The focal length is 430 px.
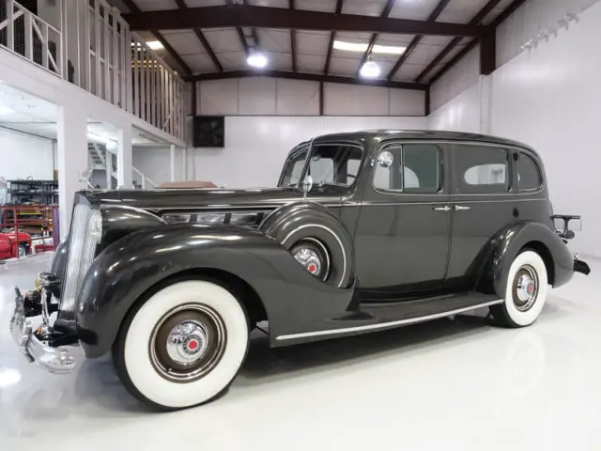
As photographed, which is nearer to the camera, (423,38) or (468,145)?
(468,145)

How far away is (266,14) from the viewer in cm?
1029

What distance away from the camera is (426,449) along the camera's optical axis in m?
1.79

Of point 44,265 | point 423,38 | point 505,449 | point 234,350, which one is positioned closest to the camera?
point 505,449

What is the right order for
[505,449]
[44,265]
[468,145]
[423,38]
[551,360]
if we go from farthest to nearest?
[423,38] > [44,265] > [468,145] > [551,360] > [505,449]

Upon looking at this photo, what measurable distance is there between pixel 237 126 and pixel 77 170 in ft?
28.3

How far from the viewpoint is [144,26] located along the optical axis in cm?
1082

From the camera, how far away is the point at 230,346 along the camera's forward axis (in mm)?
2199

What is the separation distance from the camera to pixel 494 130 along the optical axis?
428 inches

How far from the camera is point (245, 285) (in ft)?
7.64

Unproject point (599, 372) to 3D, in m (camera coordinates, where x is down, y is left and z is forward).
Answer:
(0.89, -1.81, 2.59)

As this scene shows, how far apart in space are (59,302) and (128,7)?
33.9ft

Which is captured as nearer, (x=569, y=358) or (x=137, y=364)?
(x=137, y=364)

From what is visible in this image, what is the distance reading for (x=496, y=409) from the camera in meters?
2.14

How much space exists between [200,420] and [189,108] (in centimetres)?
1591

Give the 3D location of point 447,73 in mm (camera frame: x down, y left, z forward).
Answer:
(-5018, -4863, 14203)

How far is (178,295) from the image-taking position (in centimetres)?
208

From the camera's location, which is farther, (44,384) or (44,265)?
(44,265)

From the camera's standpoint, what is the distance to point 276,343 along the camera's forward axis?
7.54 feet

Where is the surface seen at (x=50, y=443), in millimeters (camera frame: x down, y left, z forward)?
(922, 1061, 1820)

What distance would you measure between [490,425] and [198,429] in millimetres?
1338

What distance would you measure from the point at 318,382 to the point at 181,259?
1079mm

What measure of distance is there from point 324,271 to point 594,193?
6.52 metres
